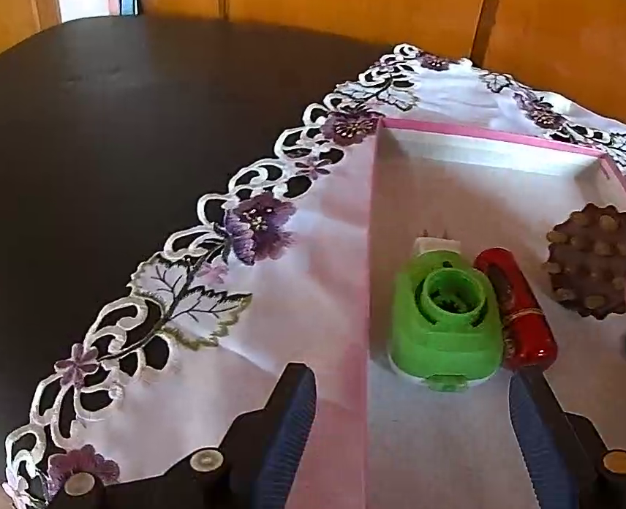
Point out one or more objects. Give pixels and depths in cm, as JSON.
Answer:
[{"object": "brown disc", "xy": [597, 259], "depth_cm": 20.0}, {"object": "red tube", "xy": [517, 308], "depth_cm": 19.6}, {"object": "green plug", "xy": [445, 322], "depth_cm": 17.7}]

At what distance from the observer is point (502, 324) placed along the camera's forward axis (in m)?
0.20

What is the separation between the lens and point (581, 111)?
413mm

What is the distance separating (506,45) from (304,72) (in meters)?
0.25

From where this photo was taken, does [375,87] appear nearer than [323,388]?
No

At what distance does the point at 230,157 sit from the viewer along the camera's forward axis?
0.33m

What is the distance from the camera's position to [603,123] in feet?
1.29

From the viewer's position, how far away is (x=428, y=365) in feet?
0.58

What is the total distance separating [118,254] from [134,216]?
3.4 centimetres

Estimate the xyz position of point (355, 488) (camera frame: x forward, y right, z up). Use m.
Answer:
(0.167, 0.013, -0.096)

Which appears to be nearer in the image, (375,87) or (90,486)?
(90,486)

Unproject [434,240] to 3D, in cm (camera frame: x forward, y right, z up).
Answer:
(22.2, 6.1, 0.7)

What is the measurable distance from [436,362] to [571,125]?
336mm

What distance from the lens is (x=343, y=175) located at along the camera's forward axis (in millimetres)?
311

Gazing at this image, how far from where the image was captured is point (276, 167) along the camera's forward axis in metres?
0.32

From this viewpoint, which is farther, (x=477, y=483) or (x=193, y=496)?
(x=477, y=483)

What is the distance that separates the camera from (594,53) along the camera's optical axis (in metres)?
0.41

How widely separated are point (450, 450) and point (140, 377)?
0.486ft
